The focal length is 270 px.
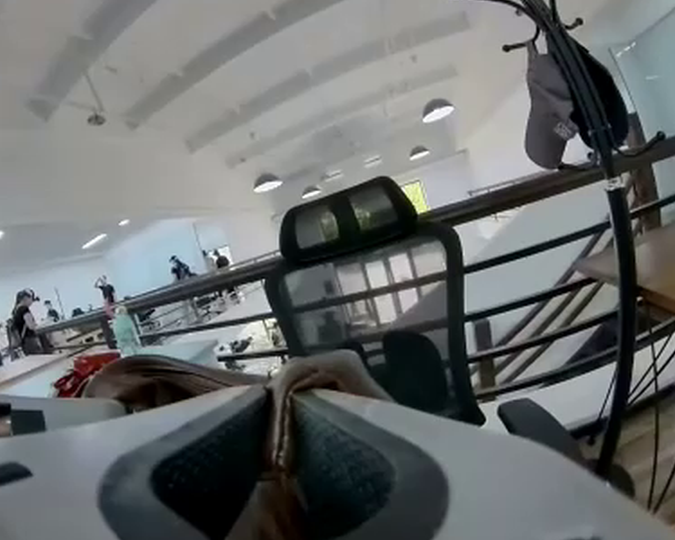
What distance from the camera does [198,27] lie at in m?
2.08

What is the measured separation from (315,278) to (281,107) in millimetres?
4451

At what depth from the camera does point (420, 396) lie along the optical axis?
636 millimetres

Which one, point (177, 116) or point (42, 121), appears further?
point (177, 116)

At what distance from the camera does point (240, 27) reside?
2.37m

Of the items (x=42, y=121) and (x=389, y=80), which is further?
(x=389, y=80)

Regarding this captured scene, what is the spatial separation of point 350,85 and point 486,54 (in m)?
2.32

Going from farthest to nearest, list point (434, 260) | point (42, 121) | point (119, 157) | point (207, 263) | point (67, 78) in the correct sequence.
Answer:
point (207, 263), point (119, 157), point (42, 121), point (67, 78), point (434, 260)

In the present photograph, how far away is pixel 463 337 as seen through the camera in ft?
2.06

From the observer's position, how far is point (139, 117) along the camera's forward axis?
9.758ft

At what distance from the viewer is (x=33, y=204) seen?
2.13 m

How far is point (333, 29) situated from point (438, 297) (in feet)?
12.68

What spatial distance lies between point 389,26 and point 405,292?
4.08 m

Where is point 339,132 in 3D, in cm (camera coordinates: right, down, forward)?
(11.3, -274.6, 510.0)

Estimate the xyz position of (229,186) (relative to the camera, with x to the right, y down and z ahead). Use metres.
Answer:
(-2.265, -1.805, 5.293)

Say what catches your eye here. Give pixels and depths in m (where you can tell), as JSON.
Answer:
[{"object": "coat rack", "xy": [576, 72]}, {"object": "chair", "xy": [371, 272], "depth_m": 0.697}]

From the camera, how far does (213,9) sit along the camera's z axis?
6.358 feet

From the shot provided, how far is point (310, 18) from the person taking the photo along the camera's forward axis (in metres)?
2.54
